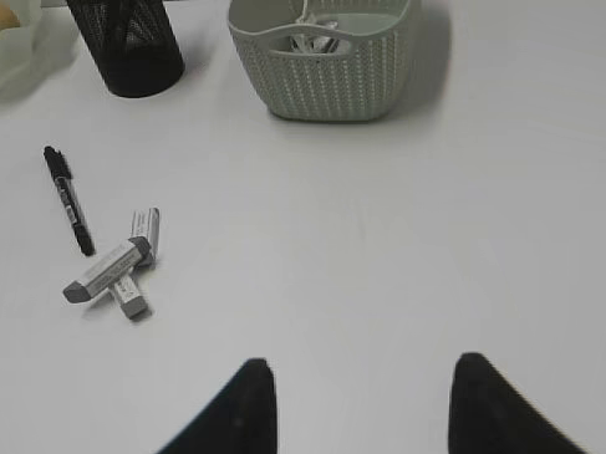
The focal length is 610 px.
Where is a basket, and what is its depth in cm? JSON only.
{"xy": [356, 83], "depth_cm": 49.0}
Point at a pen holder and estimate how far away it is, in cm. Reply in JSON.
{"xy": [128, 36], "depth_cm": 54.9}
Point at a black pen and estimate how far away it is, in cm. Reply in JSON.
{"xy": [60, 171], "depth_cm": 51.1}
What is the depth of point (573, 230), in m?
0.433
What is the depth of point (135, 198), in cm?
49.4
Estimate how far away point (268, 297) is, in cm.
41.9
